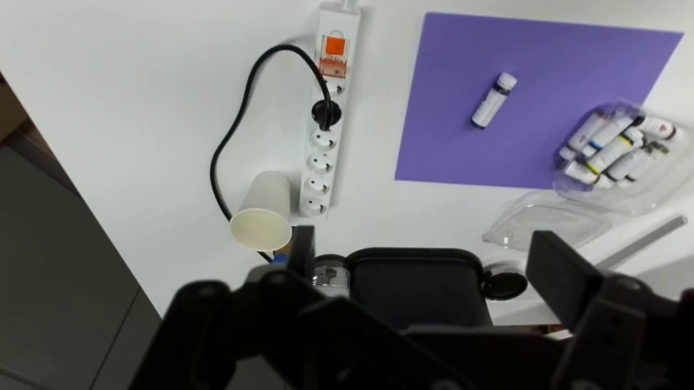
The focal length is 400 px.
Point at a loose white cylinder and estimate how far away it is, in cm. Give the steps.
Position in the image: (493, 101)
Edges: (476, 126), (510, 74)
Apparent size = sqrt((510 - 476)^2 + (126 - 74)^2) = 62 px
True size ≈ 7.8 cm
Distance = focal length * true size / apparent size = 400 * 7.8 / 62 = 50.3 cm
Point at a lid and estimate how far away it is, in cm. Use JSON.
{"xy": [553, 221], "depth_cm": 70.6}
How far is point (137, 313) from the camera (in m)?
1.530
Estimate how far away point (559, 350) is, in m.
0.090
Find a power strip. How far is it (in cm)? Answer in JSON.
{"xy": [331, 135], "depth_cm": 56.9}
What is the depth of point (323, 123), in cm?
54.0
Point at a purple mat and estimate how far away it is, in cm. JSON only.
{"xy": [460, 145], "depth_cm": 60.3}
